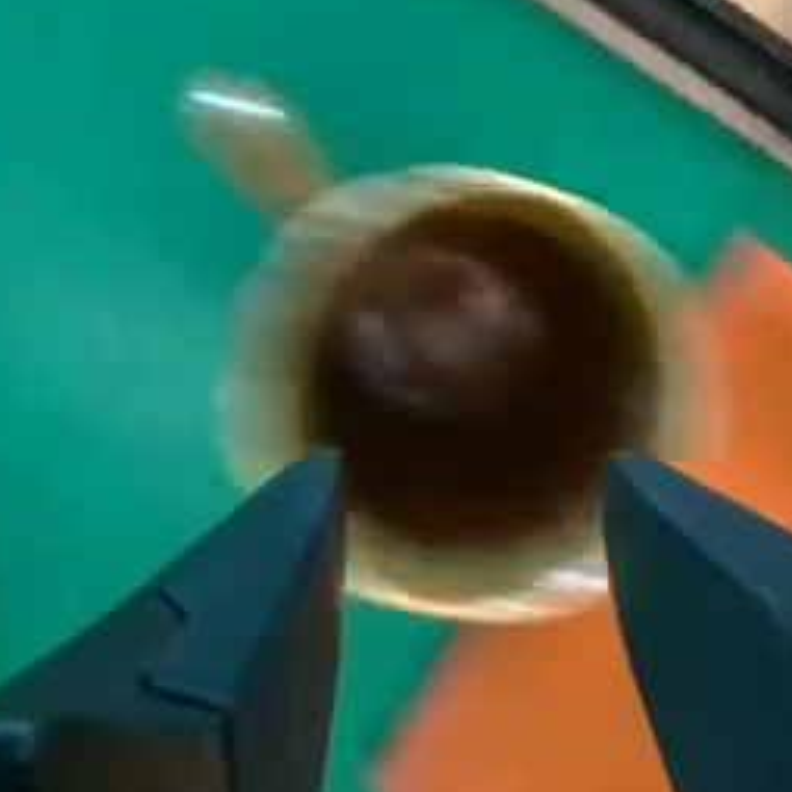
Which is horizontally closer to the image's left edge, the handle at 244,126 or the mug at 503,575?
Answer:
The handle
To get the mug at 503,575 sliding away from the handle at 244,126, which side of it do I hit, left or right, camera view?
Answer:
Left
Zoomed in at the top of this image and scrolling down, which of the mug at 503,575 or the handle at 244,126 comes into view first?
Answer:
The handle
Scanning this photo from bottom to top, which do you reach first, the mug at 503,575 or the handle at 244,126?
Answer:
The mug
